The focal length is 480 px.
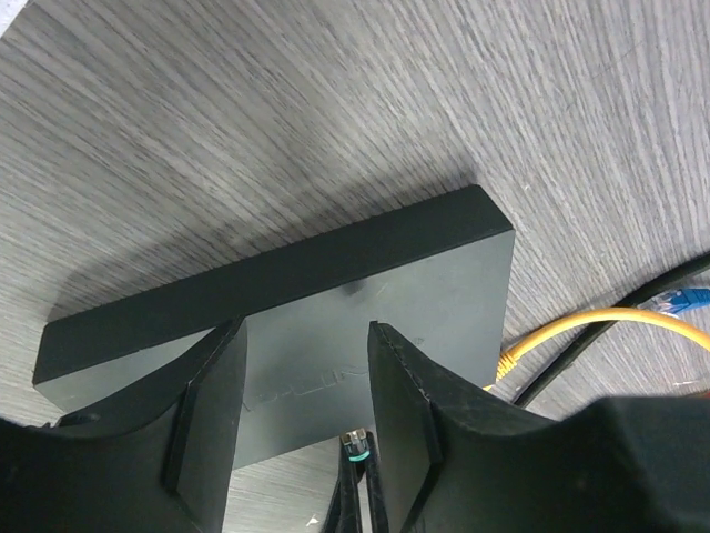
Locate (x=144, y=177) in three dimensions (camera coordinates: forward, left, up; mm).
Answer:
(131, 60, 25)

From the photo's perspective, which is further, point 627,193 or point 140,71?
point 627,193

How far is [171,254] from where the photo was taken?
0.500 feet

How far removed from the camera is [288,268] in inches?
6.19

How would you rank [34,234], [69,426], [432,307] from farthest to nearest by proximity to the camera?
[432,307] > [34,234] > [69,426]

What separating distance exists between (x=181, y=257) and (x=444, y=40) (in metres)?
0.102

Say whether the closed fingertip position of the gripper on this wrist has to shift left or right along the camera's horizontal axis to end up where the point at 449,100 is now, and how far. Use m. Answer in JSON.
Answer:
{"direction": "right", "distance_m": 0.044}

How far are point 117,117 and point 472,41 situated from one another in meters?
0.097

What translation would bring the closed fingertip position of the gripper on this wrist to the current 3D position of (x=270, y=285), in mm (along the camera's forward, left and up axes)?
(6, 12, 12)

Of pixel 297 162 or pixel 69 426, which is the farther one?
pixel 297 162

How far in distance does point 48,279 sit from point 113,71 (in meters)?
0.073

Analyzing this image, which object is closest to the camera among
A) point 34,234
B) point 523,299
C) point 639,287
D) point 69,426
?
point 69,426

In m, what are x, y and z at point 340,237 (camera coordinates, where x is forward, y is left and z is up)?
(0.163, 0.005, 0.010)

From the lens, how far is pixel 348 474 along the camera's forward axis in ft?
0.841

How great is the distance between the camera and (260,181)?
0.144m

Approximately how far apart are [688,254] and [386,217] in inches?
6.65

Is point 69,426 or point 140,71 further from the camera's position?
point 140,71

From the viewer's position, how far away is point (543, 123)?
0.161 m

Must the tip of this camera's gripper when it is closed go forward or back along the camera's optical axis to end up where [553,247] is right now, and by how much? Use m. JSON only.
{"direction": "forward", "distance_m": 0.060}

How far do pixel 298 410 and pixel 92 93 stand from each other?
5.33 inches

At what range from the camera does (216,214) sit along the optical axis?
0.482 ft

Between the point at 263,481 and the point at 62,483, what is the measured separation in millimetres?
274

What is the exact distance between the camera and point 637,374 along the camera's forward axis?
0.331m

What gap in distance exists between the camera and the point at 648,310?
10.12 inches

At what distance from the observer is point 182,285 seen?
6.25 inches

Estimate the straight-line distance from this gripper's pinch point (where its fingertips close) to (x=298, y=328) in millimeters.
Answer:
11

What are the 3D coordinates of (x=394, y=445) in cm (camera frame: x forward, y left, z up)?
(9.9, -0.8, -3.7)
